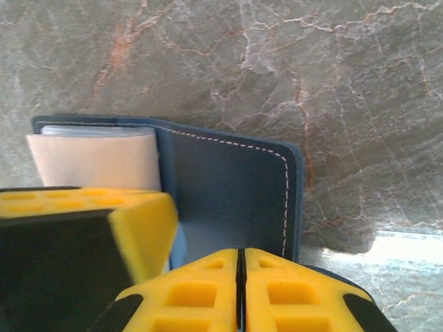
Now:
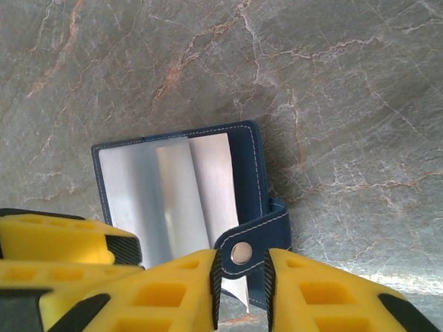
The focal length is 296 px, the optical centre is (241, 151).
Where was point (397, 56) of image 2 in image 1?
out of view
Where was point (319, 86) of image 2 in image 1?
[343, 76]
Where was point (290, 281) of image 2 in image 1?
on the gripper
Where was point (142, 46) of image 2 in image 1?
[71, 3]
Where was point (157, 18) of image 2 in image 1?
out of view
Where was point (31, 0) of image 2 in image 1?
out of view
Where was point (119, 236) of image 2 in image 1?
moved
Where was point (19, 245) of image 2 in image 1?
out of view
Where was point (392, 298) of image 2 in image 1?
on the gripper
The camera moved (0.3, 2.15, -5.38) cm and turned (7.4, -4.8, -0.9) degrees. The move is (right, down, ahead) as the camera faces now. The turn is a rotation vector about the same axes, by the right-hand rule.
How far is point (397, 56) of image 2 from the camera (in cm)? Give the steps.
In image 1: out of view, so can't triangulate
Depth ≈ 13.2 cm
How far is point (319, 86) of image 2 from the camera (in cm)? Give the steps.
In image 1: (343, 76)
Lens distortion: small
Without the rotation = (343, 76) rotated by (-7.4, 4.8, 0.9) degrees = (370, 116)
Shift in x = 370 - 319 = 51 px
Pixels from centre = 370 - 241 = 129 px
Depth = (focal length · move right - pixels from centre · move ahead) / shift = (296 · 0.3 - 129 · (-5.38)) / 51 = (88.8 - (-694.02)) / 51 = 782.82 / 51 = 15.3 cm
